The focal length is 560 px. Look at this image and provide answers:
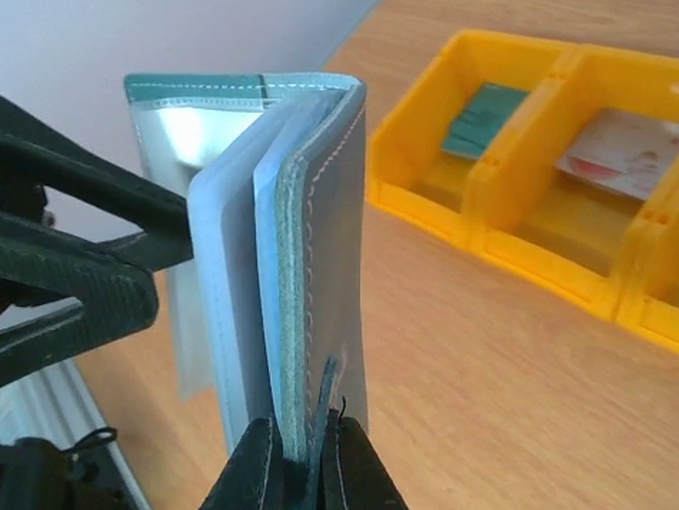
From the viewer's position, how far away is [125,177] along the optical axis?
14.7 cm

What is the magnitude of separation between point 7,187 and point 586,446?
37.1cm

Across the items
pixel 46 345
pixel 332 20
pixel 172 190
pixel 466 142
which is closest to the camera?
pixel 46 345

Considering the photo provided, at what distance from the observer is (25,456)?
43.4 centimetres

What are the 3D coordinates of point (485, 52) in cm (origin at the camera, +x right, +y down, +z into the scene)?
(13.3, -18.6, 52.0)

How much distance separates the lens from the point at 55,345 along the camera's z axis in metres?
0.125

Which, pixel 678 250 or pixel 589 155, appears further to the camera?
pixel 589 155

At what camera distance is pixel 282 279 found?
0.080m

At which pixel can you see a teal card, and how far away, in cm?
[485,119], 53.2 cm

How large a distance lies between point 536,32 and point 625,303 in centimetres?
34.0

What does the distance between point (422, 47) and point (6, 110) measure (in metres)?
0.579

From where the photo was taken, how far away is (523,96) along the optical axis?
0.524 m

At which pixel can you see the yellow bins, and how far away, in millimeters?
[496,237], 438 millimeters

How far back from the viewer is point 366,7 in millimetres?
813

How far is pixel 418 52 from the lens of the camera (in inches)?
26.05

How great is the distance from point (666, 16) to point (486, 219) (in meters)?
0.274

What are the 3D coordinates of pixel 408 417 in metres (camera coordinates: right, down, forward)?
(0.053, 0.127, 0.446)

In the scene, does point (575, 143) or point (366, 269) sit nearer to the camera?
point (575, 143)

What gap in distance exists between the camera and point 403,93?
638 millimetres
